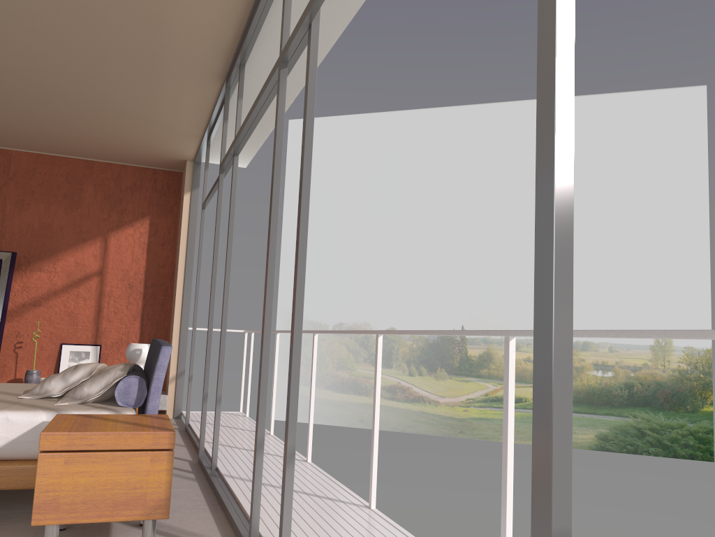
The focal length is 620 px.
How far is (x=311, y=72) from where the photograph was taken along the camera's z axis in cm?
267

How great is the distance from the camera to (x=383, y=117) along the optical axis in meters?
25.3

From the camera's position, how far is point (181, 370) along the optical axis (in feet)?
24.4

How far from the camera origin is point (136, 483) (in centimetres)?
277

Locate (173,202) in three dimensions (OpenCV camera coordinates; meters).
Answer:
(-2.43, -0.87, 8.19)

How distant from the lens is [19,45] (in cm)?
479

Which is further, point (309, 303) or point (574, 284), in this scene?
point (309, 303)

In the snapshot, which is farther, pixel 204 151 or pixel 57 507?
pixel 204 151

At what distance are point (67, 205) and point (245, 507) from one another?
5.66 metres

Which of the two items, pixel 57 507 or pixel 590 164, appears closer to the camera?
pixel 57 507

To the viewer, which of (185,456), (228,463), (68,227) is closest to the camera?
(228,463)

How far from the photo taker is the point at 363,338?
24.5 m

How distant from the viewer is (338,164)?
84.5 feet

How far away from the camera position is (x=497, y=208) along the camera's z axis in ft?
76.6

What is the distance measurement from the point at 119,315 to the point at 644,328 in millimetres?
18539

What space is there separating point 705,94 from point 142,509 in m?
23.8

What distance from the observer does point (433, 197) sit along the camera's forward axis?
24.2 metres

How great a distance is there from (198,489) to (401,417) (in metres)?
20.1

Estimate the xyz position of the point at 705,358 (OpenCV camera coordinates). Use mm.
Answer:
(11485, 2961, 20432)

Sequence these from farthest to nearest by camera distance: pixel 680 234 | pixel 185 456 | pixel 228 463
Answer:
pixel 680 234 → pixel 185 456 → pixel 228 463

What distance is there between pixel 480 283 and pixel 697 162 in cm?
844

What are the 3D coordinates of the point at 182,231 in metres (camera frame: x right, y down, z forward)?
(-2.16, -0.46, 7.63)

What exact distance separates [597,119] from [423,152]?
256 inches
